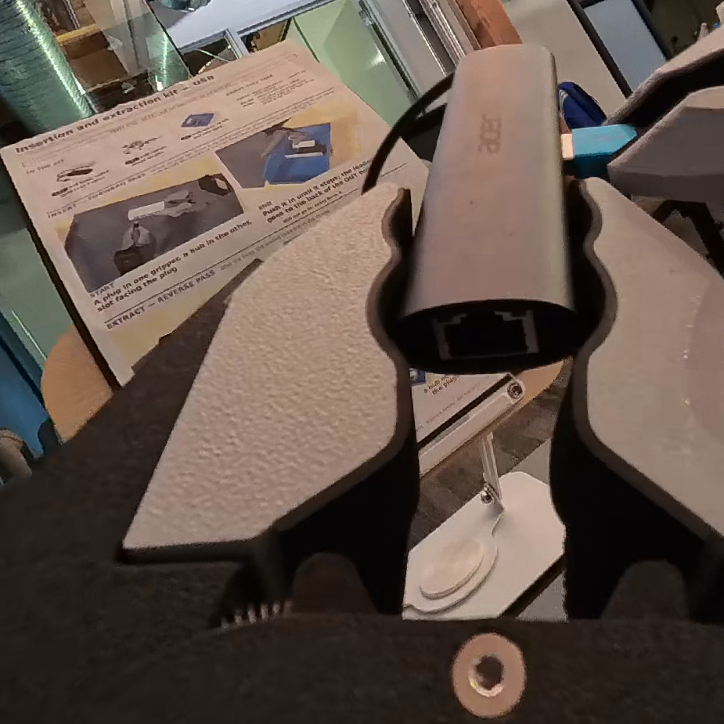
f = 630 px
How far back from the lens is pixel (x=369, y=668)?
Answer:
57 mm
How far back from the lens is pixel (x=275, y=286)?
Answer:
101 mm
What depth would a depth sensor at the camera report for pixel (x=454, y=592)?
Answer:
558 mm
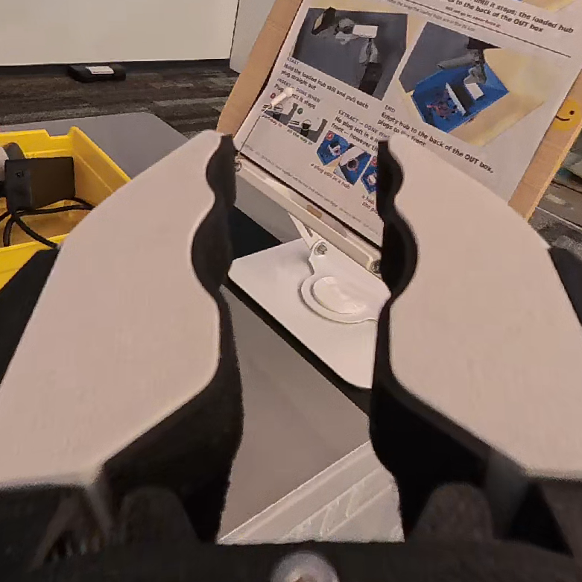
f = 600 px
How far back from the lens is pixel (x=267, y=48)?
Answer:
591 mm
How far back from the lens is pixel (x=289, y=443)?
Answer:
519 mm
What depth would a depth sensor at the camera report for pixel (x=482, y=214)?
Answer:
99 mm
